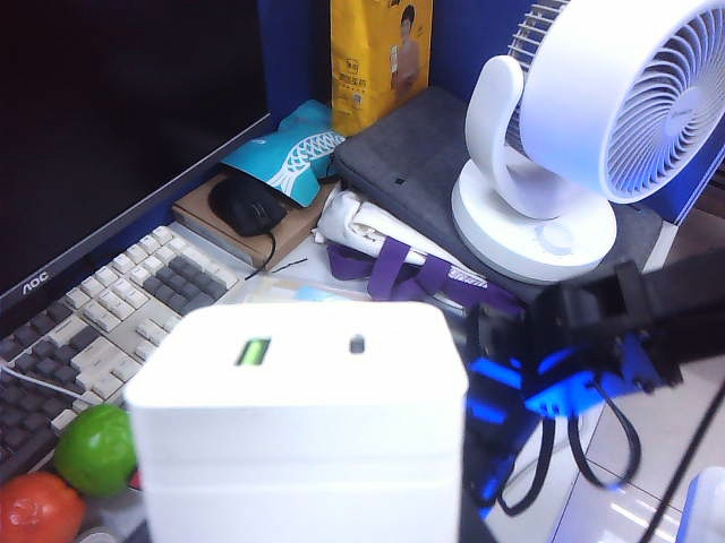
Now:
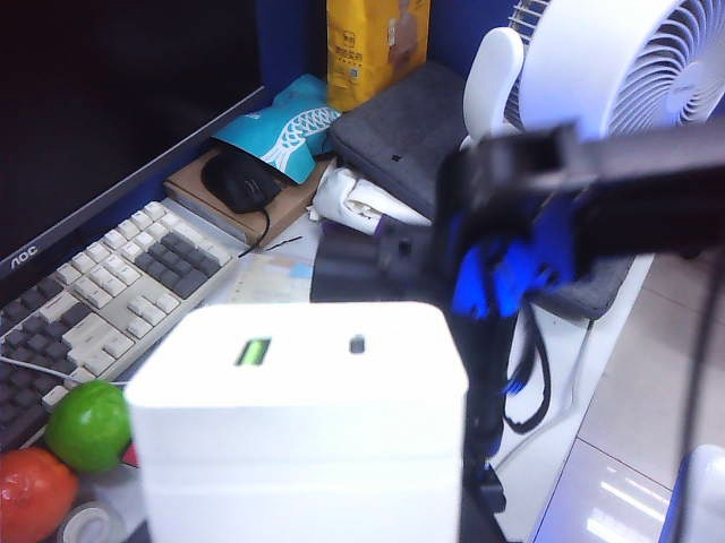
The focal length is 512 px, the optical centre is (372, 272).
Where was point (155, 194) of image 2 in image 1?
[163, 218]
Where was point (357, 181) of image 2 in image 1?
[361, 204]
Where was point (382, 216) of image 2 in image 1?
[386, 238]
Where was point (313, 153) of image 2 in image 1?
[318, 177]
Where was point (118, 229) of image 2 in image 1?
[126, 253]
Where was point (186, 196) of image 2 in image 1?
[193, 220]
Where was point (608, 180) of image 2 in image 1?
moved
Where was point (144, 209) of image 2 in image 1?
[152, 234]
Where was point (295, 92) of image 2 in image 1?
[300, 117]
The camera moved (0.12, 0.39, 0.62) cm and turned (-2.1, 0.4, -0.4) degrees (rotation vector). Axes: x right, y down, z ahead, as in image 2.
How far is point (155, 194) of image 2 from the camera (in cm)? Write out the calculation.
Match in image 1: (163, 218)
Lens distortion: small
Without the rotation = (163, 218) rotated by (2.1, -0.4, 0.4) degrees = (158, 197)
Disparity in x = 158 - 155 = 3 px, too small to triangulate
Depth by eye ≈ 71.2 cm
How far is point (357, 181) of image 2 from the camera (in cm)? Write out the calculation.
Match in image 1: (361, 204)
Lens distortion: small
Without the rotation = (361, 204) rotated by (2.1, -0.4, 0.4) degrees = (358, 185)
Disparity in y = 185 - 181 = 4 px, too small to triangulate
Depth by eye ≈ 67.3 cm
